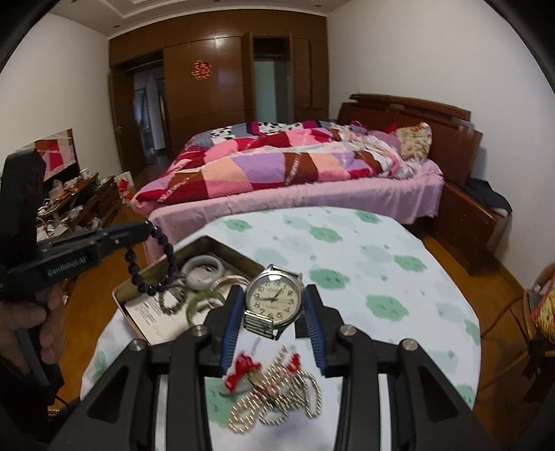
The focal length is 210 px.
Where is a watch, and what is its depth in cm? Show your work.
Position in the image: (274, 300)
Edges: (262, 336), (284, 269)
Size in pixels = √((284 − 262)² + (336 − 269)²) = 71 px
Actual size ≈ 4.2 cm
Distance from the camera = focal length × actual size ÷ size in pixels = 210 × 4.2 ÷ 71 = 12.4 cm
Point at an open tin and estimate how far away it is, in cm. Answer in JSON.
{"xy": [222, 250], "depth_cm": 36.1}
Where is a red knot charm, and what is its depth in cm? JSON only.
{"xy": [243, 369], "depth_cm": 21.2}
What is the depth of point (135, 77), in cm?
260.2
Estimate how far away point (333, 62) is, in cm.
248.1
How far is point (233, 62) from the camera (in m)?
2.36
